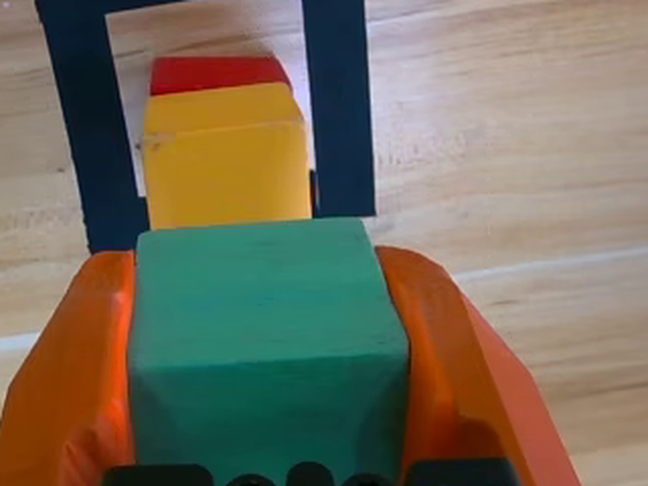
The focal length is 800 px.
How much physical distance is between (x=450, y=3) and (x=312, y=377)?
0.179m

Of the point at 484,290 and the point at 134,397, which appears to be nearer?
the point at 134,397

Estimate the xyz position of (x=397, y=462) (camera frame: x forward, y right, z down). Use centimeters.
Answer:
(12.5, 1.1, 3.4)

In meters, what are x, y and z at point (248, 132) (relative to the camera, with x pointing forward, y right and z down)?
(0.183, -0.018, -0.025)

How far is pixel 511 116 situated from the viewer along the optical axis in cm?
28.0

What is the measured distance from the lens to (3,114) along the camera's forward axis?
249 millimetres

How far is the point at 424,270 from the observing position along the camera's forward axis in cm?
13.0

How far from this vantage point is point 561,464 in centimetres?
9.9

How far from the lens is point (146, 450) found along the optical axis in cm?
11.6

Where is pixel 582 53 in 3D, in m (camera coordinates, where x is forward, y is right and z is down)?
(0.275, 0.084, -0.062)

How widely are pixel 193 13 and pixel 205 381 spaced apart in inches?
6.50

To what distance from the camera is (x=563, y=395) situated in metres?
0.332

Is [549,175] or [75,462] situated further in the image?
[549,175]

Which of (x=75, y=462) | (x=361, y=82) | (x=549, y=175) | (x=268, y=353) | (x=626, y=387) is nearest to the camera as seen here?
(x=75, y=462)

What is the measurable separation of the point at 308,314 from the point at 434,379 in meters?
0.022

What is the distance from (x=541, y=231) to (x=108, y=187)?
155mm

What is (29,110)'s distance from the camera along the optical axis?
250 millimetres

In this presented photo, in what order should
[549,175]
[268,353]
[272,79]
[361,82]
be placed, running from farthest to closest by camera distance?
[549,175] → [361,82] → [272,79] → [268,353]

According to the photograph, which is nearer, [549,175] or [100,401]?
[100,401]

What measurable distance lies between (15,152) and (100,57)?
1.71 inches

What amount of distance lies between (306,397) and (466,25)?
7.13 inches

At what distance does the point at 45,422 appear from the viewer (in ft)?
0.315

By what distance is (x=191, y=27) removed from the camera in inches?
9.80
